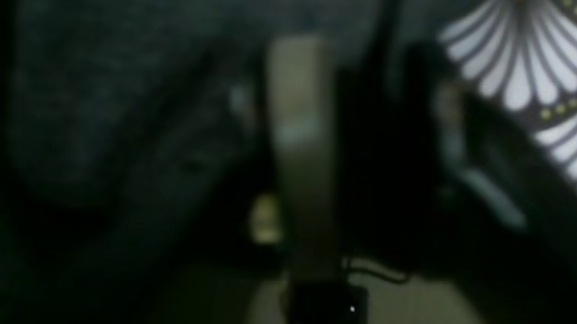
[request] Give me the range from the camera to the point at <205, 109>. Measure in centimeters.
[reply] 12.0
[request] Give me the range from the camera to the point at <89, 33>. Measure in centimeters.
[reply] 12.6
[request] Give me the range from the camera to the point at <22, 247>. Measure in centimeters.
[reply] 14.2
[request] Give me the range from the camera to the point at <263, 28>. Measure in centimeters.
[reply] 11.2
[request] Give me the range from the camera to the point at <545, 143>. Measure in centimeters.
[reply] 10.4
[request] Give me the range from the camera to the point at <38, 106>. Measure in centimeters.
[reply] 13.3
